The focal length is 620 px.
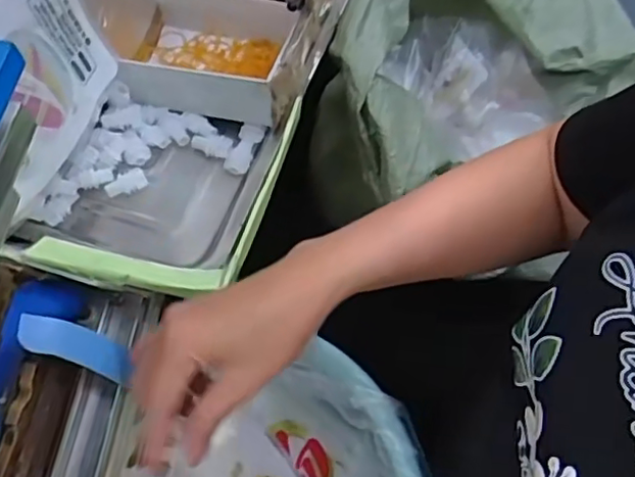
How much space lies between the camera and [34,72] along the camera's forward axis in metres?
0.419

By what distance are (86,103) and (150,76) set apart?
5.8 centimetres

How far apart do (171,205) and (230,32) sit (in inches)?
7.22

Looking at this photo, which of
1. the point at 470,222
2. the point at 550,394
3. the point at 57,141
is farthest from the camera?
the point at 57,141

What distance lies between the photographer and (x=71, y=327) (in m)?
0.405

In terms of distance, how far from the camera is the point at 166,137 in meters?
0.512

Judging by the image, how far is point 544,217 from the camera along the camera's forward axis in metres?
0.404

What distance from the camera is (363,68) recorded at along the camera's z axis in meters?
0.542

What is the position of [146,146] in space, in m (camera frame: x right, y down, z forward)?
(-0.140, -0.075, 0.507)

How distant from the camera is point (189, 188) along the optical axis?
49.8 cm

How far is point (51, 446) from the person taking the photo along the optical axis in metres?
0.404

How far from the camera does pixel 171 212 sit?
48.9cm

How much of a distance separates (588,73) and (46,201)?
0.601 metres

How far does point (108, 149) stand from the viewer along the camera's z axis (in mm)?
497

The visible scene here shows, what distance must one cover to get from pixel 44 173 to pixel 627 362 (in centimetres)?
38.4

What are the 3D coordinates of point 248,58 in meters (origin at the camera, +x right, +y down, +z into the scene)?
(-0.061, -0.160, 0.549)

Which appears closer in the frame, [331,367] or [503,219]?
[503,219]

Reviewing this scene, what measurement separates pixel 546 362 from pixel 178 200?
30.9 centimetres

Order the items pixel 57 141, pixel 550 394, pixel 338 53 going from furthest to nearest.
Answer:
pixel 338 53
pixel 57 141
pixel 550 394

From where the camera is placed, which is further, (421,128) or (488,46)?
(488,46)

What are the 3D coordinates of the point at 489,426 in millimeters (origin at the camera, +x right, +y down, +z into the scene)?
(143, 156, 521)

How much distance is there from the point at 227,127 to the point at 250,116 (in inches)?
0.95

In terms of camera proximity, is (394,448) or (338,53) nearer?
(394,448)
